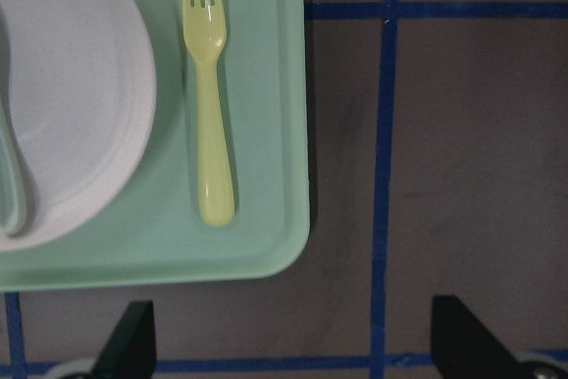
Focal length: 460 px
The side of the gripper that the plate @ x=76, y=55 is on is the left.
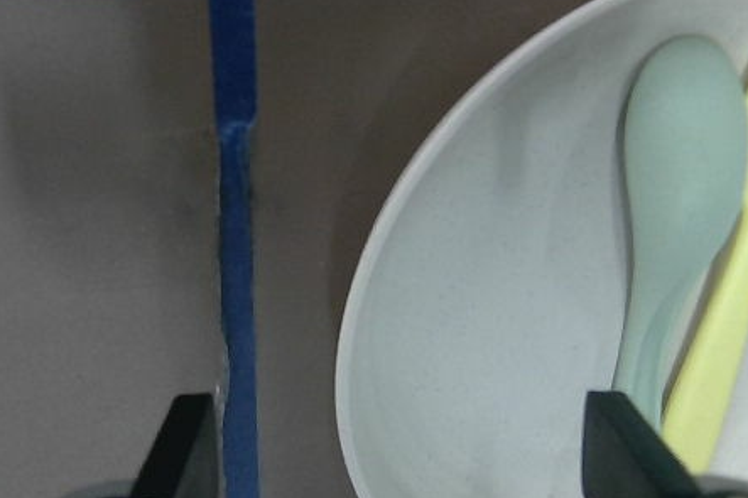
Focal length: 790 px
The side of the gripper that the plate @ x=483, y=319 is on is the right.
